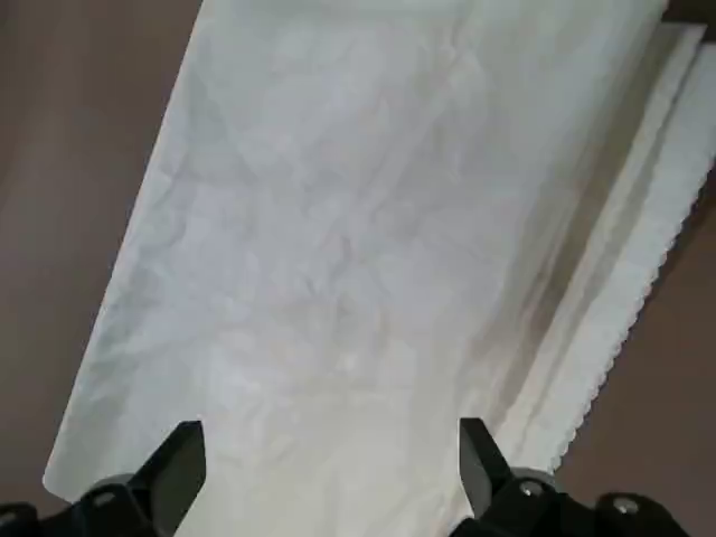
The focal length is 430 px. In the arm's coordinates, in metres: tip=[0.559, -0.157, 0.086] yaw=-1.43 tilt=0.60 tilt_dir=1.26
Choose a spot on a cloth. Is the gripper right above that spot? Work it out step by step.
Cloth: pixel (341, 279)
Spot straight below the gripper: (427, 392)
Offset right in the picture: about -0.055 m
Offset up in the picture: about 0.063 m
Picture right, in the arm's axes = (cos(yaw), sin(yaw)) = (cos(-1.43), sin(-1.43)) = (0.140, -0.990)
Picture up, in the arm's axes = (-sin(yaw), cos(yaw)) = (0.990, 0.140)
Move = offset right * picture right + offset up * picture up = -0.055 * (0.140, -0.990) + 0.063 * (0.990, 0.140) = (0.055, 0.063) m
New position = tip + move = (0.559, -0.157) + (0.055, 0.063) = (0.614, -0.094) m
Distance to move = sqrt(0.055^2 + 0.063^2) = 0.084 m
Lined up (within 0.02 m)? 0.084 >= 0.02, so no
